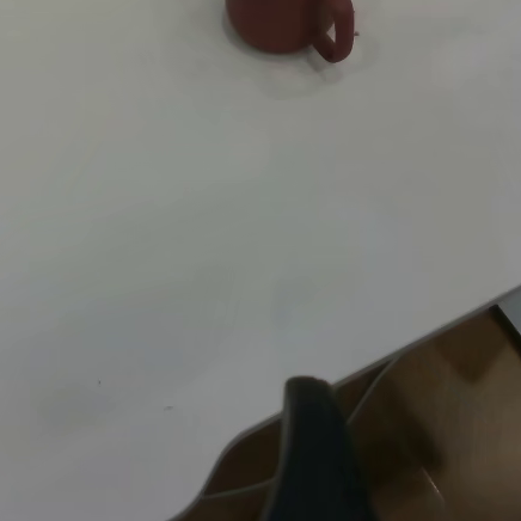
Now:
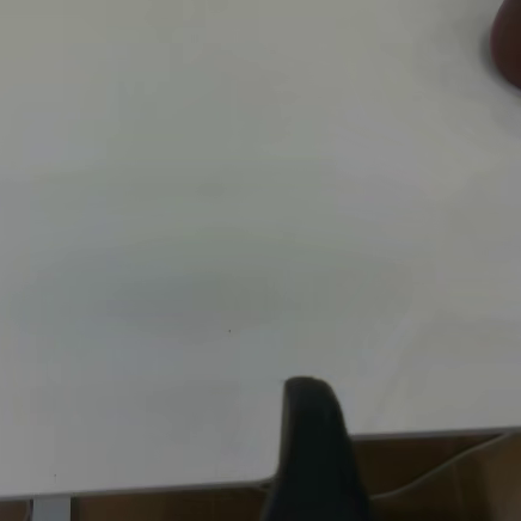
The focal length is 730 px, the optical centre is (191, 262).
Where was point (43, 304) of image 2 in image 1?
out of view
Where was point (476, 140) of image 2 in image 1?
[252, 113]
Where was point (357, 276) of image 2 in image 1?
[198, 280]
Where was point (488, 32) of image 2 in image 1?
[224, 11]
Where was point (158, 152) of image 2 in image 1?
out of view
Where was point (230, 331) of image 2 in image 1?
[100, 383]
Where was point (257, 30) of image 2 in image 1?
[14, 85]
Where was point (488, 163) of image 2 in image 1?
[270, 129]
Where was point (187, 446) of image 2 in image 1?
[102, 513]
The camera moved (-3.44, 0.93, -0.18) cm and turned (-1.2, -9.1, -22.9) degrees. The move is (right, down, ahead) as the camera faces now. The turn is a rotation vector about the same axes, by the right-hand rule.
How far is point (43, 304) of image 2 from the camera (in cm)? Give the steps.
In image 1: out of view, so can't triangulate
Depth ≈ 49.4 cm
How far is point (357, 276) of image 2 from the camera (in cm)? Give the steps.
In image 1: (198, 280)
Lens distortion: small
Without the rotation = (198, 280) rotated by (1.2, 9.1, 22.9) degrees = (307, 290)
Shift in x = 307 − 357 = -50 px
Pixels from centre = 307 − 191 = 116 px
Depth = (focal length × move right − pixels from centre × move ahead) / shift = (730 × (-3.44) − 116 × (-0.18)) / (-50) = (-2511.2 − (-20.88)) / (-50) = -2490.32 / (-50) = 49.8 cm
